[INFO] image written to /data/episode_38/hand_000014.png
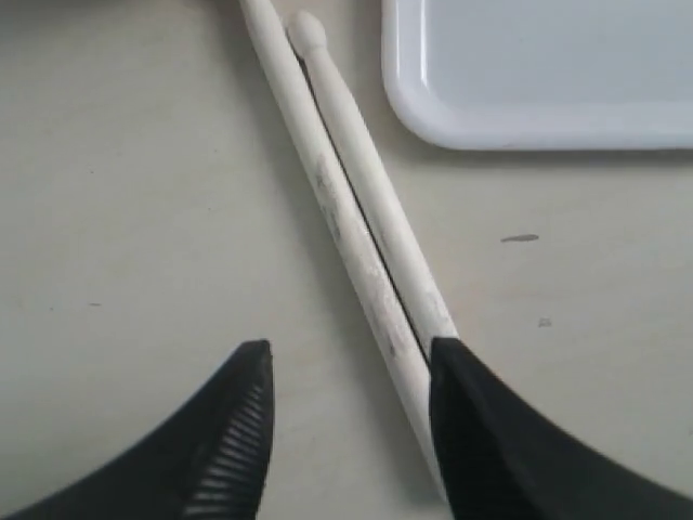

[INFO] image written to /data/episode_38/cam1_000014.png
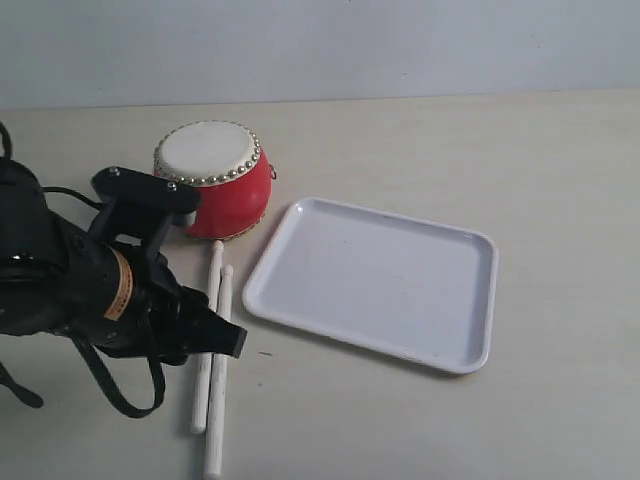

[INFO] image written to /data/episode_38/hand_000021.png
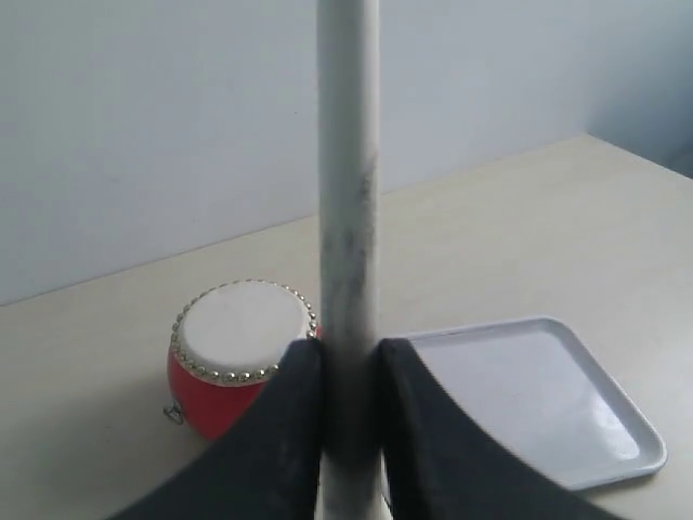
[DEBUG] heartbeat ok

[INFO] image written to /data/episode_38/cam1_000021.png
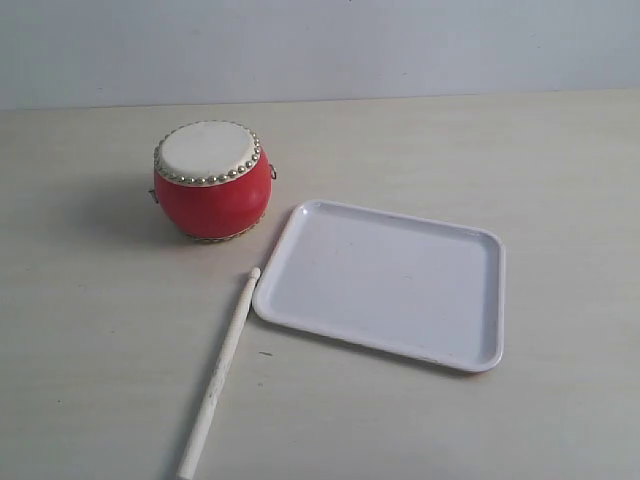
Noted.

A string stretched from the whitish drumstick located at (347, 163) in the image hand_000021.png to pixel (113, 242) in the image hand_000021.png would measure 62 cm.
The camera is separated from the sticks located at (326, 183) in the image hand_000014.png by 20 cm.
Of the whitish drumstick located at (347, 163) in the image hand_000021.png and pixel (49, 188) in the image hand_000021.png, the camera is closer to the whitish drumstick located at (347, 163) in the image hand_000021.png.
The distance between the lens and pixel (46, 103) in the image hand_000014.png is 21 cm.
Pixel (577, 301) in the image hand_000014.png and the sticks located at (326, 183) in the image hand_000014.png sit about 10 cm from each other.
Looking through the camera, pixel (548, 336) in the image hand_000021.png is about 59 cm away.
